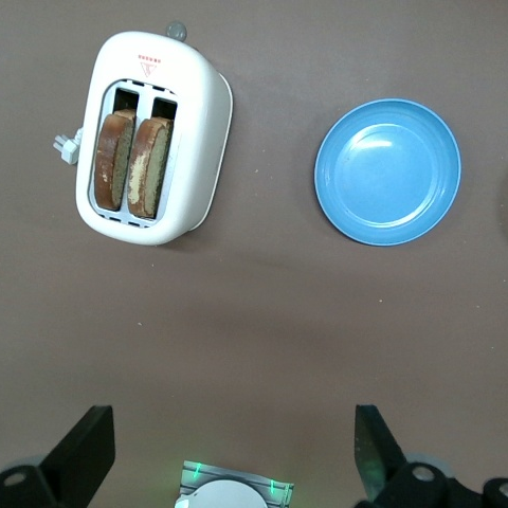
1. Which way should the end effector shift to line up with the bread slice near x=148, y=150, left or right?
left
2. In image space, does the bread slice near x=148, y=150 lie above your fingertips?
yes
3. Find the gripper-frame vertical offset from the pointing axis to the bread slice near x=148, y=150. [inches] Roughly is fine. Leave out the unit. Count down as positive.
-6
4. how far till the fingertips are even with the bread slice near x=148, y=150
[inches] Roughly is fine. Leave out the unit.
10
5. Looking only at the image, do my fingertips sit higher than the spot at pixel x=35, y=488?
yes
